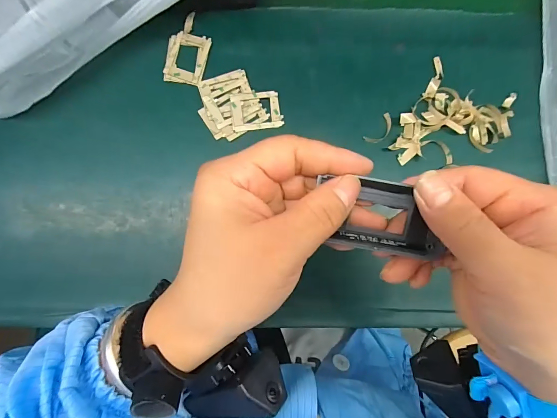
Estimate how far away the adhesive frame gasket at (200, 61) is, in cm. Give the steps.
Opposite edges: (192, 34), (180, 83)
Physical size ≈ 5.6 cm
Apparent size = √((192 - 180)² + (83 - 34)²) = 50 px
Focal length ≈ 320 px
Depth = focal length · physical size / apparent size = 320 · 5.6 / 50 = 35.8 cm
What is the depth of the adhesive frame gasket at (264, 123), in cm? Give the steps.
Opposite edges: (231, 114), (280, 108)
Physical size ≈ 5.4 cm
Apparent size = √((280 - 231)² + (114 - 108)²) = 49 px
Depth = focal length · physical size / apparent size = 320 · 5.4 / 49 = 35.3 cm
